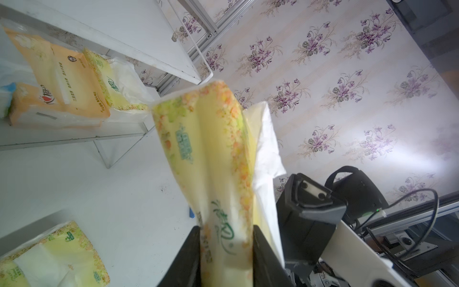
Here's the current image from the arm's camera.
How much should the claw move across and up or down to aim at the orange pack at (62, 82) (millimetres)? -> The in-plane displacement between the gripper axis and the orange pack at (62, 82) amounts to 237 millimeters to the left and 55 millimeters up.
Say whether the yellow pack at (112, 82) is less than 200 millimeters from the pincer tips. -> no
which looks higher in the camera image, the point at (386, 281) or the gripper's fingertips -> In the camera image, the gripper's fingertips appear higher than the point at (386, 281).
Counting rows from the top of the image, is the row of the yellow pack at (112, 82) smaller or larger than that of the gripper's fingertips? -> The row number is smaller for the yellow pack at (112, 82).
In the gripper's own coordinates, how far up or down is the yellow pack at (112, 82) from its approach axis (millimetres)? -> The TCP, moving up or down in the gripper frame to center on the yellow pack at (112, 82), needs to go 44 millimeters up.
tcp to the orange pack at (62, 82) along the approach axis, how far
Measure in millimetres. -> Depth-wise, along the approach, the orange pack at (62, 82) lies in front of the fingers by 181 millimeters.
